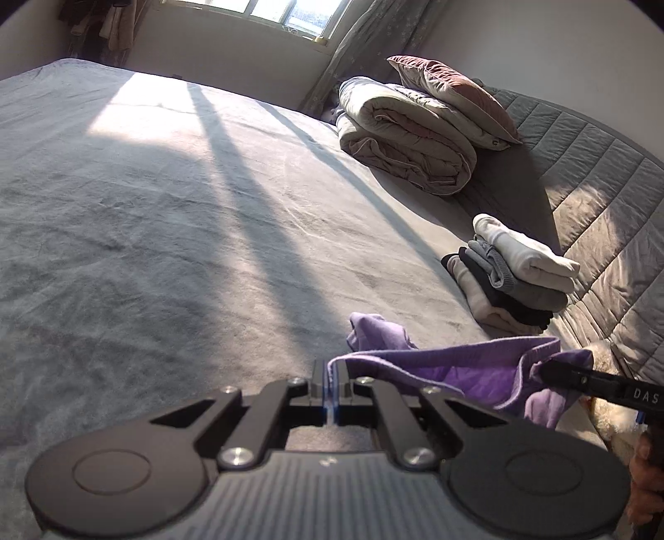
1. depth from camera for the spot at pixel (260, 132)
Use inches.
Its depth is about 29.5 in.
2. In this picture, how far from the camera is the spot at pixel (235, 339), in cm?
Estimated at 23.9 cm.
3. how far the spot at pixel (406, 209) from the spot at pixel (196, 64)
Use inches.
About 84.4 in apart.
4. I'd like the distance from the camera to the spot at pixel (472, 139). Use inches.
About 38.9 in from the camera.
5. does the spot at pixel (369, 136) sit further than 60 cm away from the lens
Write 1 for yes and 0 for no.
1
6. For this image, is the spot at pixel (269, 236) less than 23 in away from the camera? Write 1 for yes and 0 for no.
1
